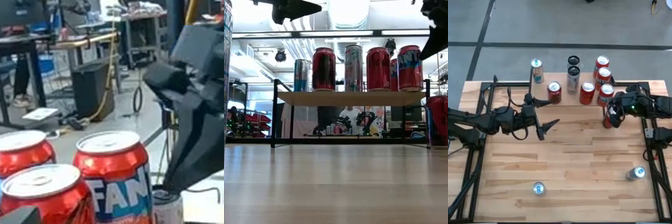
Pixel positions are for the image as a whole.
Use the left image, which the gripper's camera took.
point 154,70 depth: 0.42 meters.
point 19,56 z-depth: 4.72 meters.
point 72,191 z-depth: 0.29 meters.
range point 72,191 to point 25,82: 4.67 meters.
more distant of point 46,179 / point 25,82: Point 25,82.
